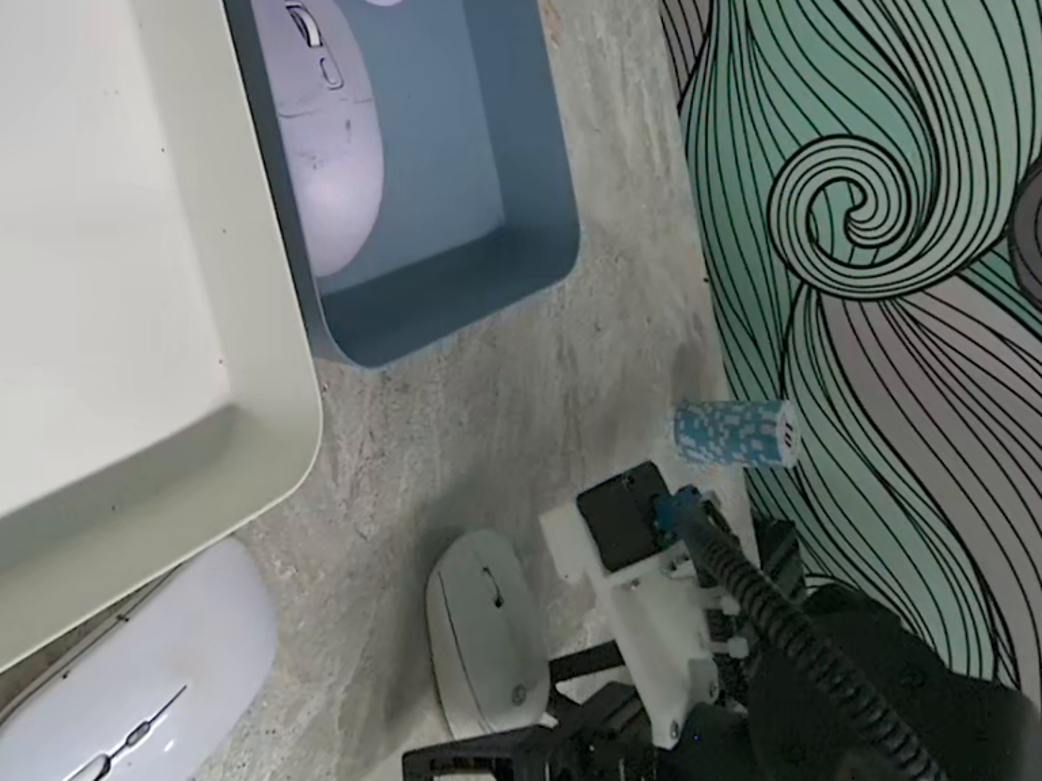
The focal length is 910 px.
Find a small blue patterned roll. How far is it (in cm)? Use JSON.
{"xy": [726, 433], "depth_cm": 58.8}
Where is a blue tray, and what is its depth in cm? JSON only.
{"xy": [472, 241], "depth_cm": 46.3}
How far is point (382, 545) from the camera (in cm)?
40.1
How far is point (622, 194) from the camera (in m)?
0.586
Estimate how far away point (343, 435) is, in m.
0.390
